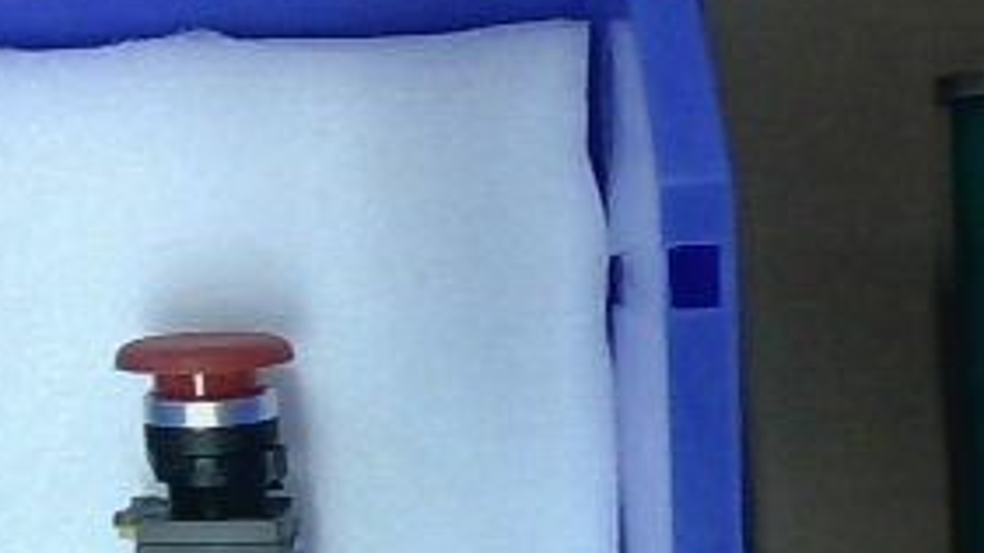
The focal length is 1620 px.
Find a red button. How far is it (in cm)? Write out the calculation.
Location: (194, 365)
Endpoints: (120, 367), (260, 367)
Size in the image = 260 − 120 = 140 px
True size ≈ 2.9 cm
Depth = focal length × true size ÷ size in the image = 1620 × 2.9 ÷ 140 = 33.6 cm
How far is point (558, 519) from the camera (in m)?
0.374
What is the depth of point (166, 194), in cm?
36.6
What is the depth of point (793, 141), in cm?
39.2
